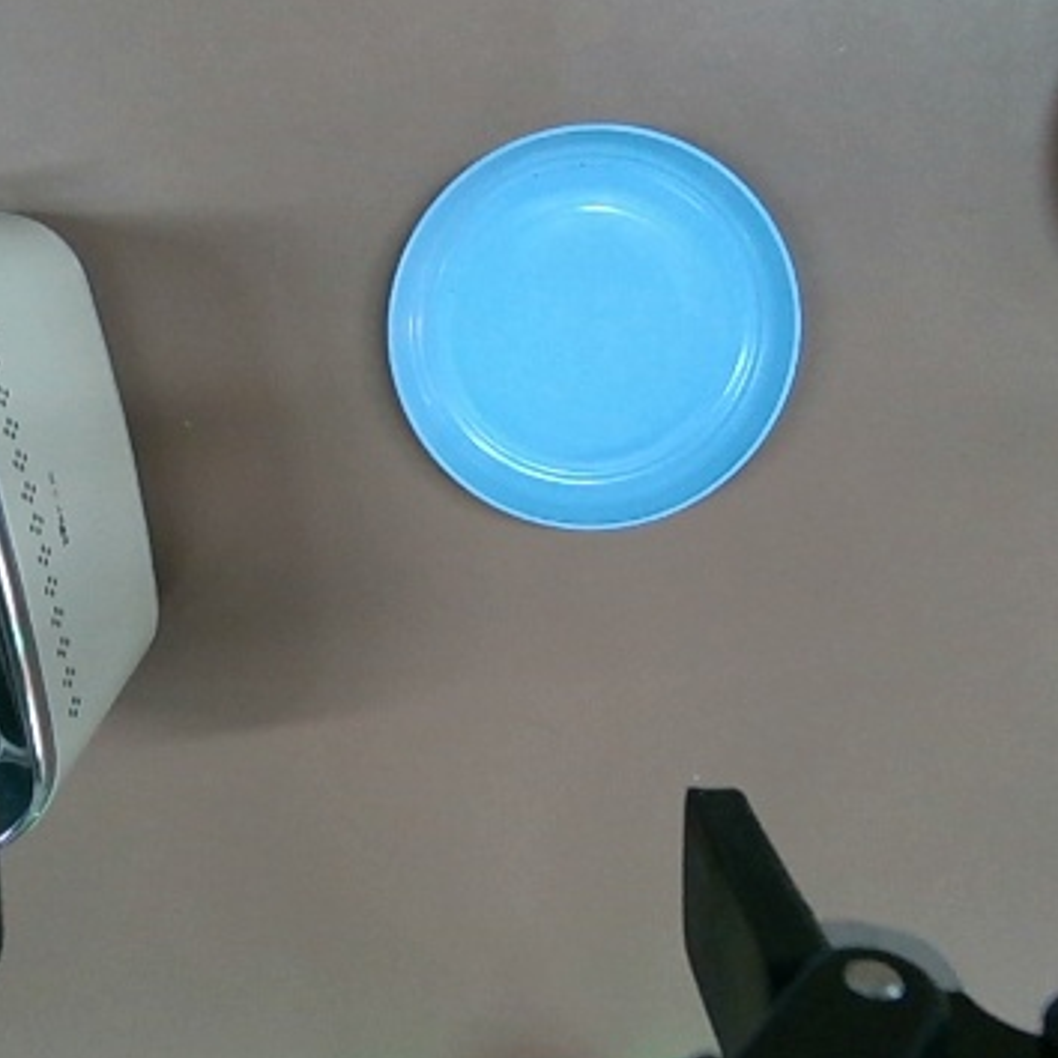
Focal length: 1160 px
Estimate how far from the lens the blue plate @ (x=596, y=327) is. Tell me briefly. The blue plate @ (x=596, y=327) lies at roughly 57.7 centimeters from the camera.
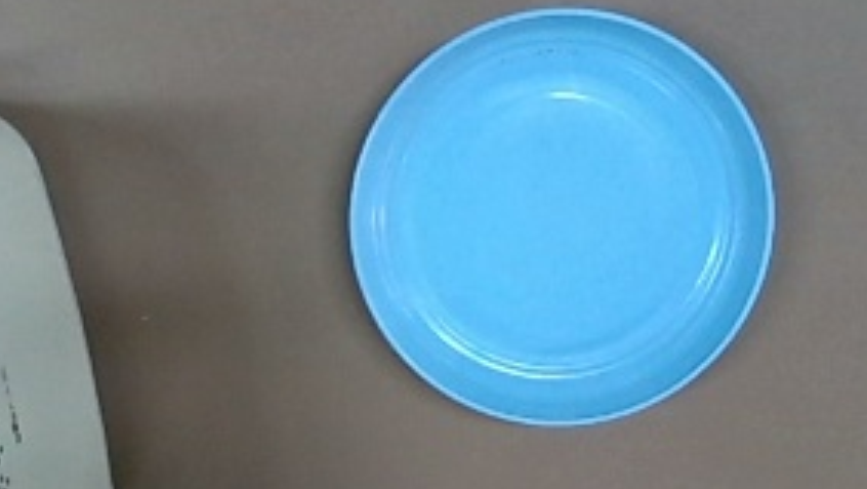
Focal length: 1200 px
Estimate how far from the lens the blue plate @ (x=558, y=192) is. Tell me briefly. The blue plate @ (x=558, y=192) lies at roughly 57.5 centimeters from the camera.
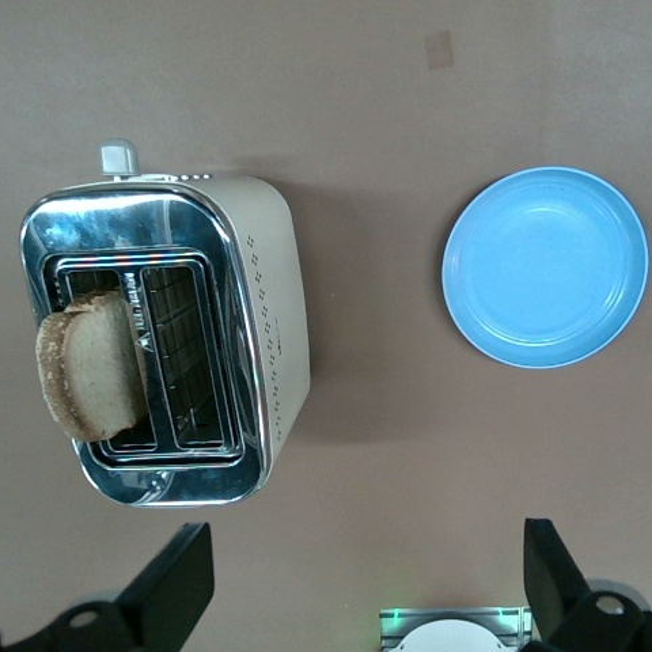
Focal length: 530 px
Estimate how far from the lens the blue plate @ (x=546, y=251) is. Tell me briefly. The blue plate @ (x=546, y=251) lies at roughly 52.0 centimeters from the camera.
